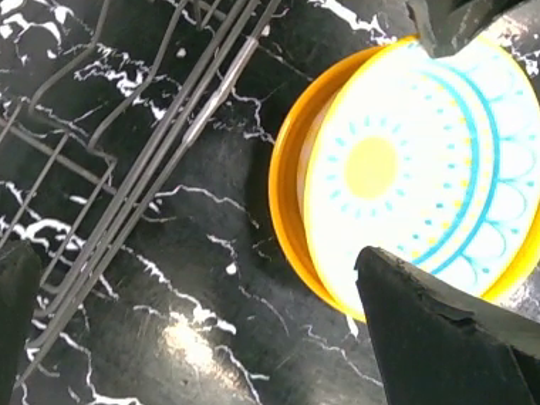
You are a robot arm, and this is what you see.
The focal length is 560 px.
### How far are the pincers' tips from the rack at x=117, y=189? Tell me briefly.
The separation between the fingertips and the rack at x=117, y=189 measures 17.6 centimetres.

